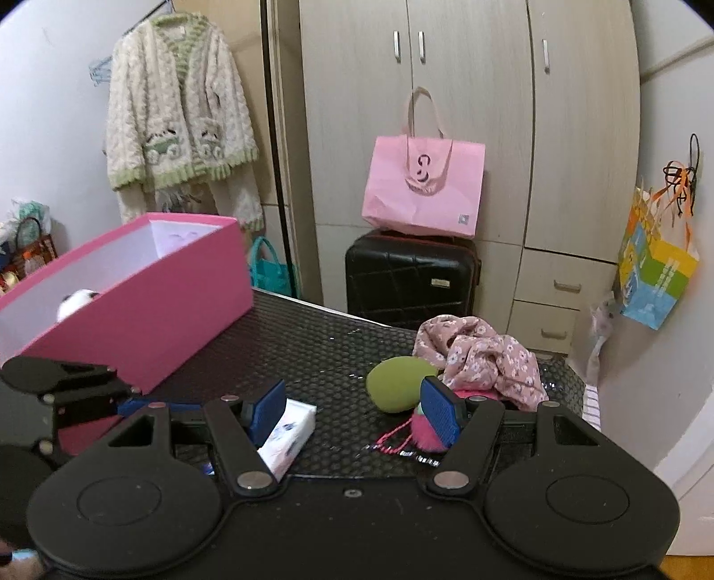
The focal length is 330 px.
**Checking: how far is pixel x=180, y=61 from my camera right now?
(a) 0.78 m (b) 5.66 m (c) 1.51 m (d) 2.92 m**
a

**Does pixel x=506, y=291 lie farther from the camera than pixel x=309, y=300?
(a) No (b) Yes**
a

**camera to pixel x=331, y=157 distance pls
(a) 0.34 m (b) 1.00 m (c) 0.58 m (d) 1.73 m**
b

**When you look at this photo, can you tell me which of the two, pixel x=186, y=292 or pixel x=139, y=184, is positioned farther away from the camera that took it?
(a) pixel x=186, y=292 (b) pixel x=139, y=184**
b

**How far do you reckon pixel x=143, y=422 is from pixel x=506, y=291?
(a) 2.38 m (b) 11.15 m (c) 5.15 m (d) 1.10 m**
d

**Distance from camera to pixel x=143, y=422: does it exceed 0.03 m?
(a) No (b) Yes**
b

